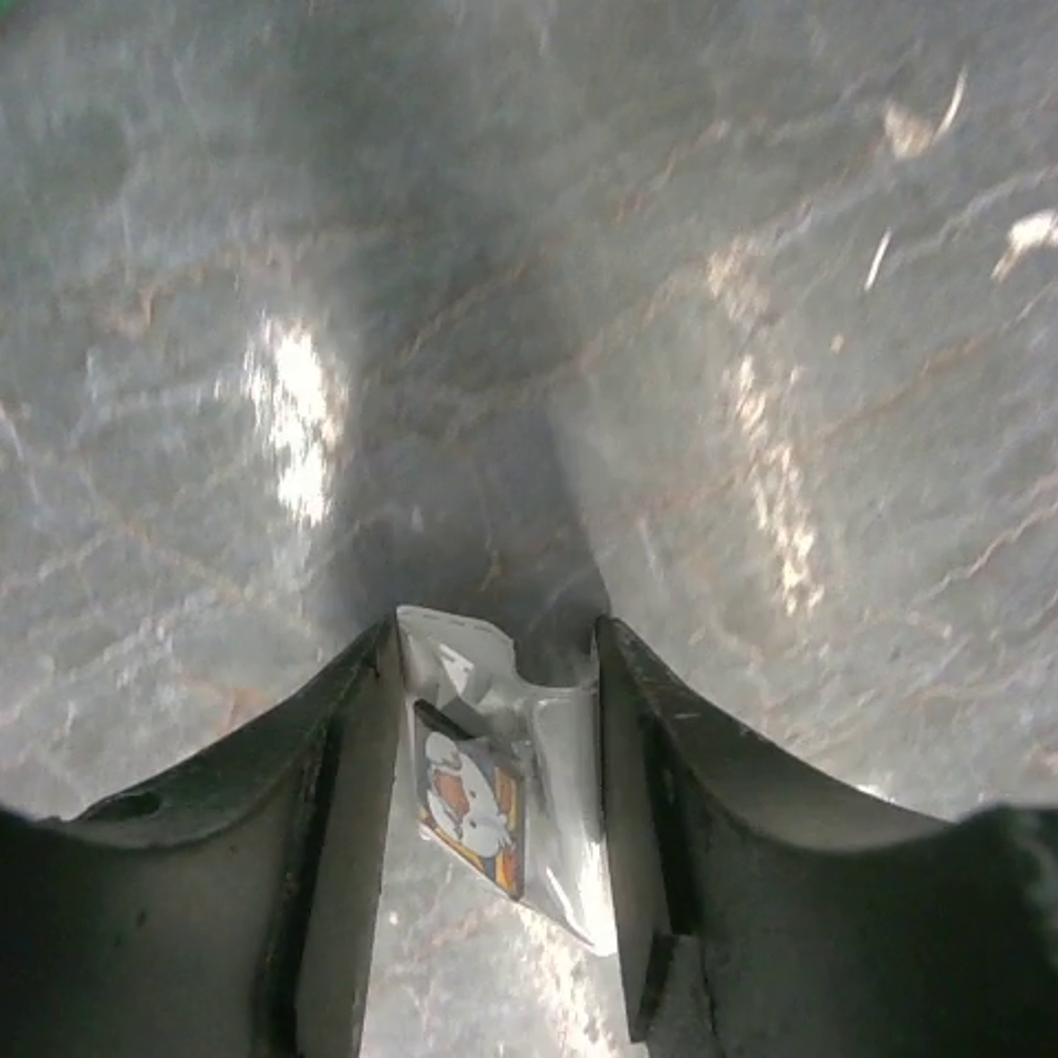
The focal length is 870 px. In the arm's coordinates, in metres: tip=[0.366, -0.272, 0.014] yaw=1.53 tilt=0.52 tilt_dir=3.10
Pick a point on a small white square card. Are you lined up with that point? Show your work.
Small white square card: at (505, 796)
Going straight down, the gripper lands at: (493, 644)
Offset right in the image ≈ 0.002 m
Offset up in the image ≈ -0.016 m
Image right, in the arm's axes = (cos(yaw), sin(yaw)) = (cos(1.53), sin(1.53)) = (0.041, 0.999)
Image up, in the arm's axes = (-sin(yaw), cos(yaw)) = (-0.999, 0.041)
Move = offset right · image right + offset up · image up = 0.002 · (0.041, 0.999) + (-0.016) · (-0.999, 0.041) = (0.016, 0.001) m
Goal = tip + move = (0.366, -0.272) + (0.016, 0.001) = (0.382, -0.271) m
Length of the move = √(0.016² + 0.001²) = 0.016 m
Lined up (within 0.02 m)? 0.016 < 0.02, so yes
